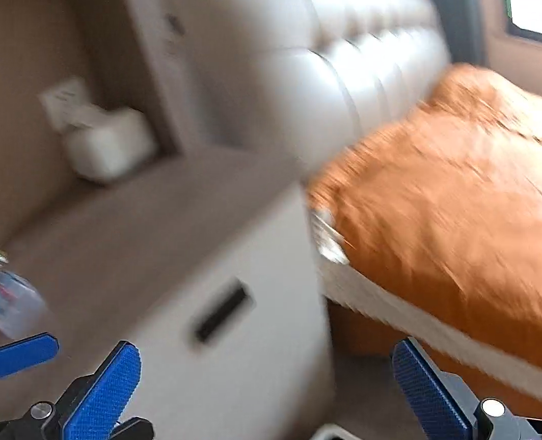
I need to know which of the white tissue box at 109,148 and the padded white headboard at 318,56 is farther from the camera. Answer: The padded white headboard.
depth from camera for the spot at pixel 519,322 Answer: 15.7 inches.
Given the spot at pixel 485,377 and the spot at pixel 195,384, return the one closer to the camera. Answer: The spot at pixel 195,384.
The spot at pixel 453,249 and the spot at pixel 81,420: which is further from the camera? Answer: The spot at pixel 453,249.
Can you measure the padded white headboard at 318,56 to the orange cover at 522,240? Answer: 24.4 inches.
Check: the spot at pixel 498,56 nearer than 40 inches to camera? (yes/no) Answer: No.
